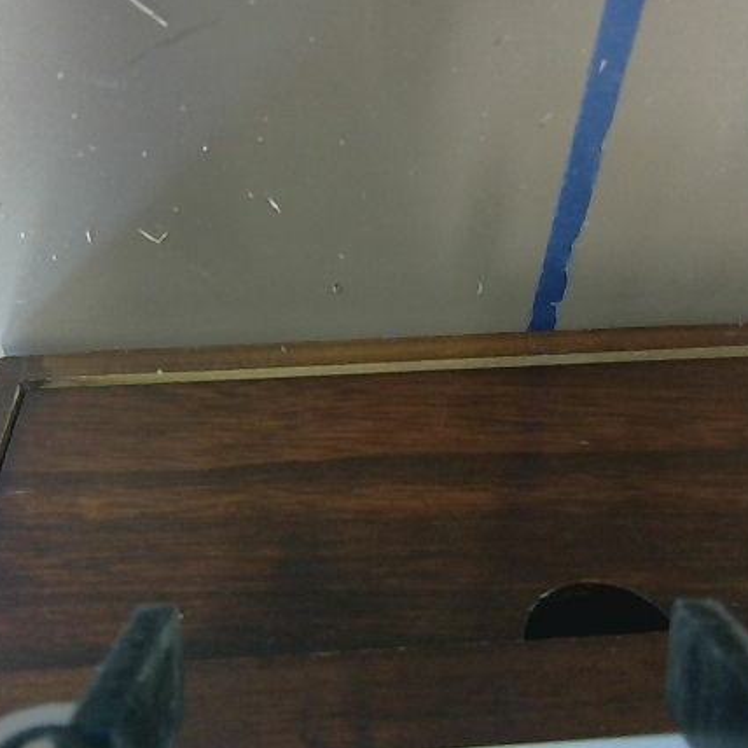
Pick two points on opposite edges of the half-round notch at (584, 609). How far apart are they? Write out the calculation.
True size ≈ 3.3 cm
Edge pixels: (527, 613), (658, 605)
Size in pixels = √((658 - 527)² + (613 - 605)²) = 131 px
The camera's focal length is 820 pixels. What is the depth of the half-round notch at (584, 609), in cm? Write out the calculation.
Distance from the camera = focal length · true size / size in pixels = 820 · 3.3 / 131 = 20.7 cm
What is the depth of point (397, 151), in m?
0.227
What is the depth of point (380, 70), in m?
0.210
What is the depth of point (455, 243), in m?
0.250
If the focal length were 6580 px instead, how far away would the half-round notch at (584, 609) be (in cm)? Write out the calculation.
Distance from the camera = focal length · true size / size in pixels = 6580 · 3.3 / 131 = 165.8 cm
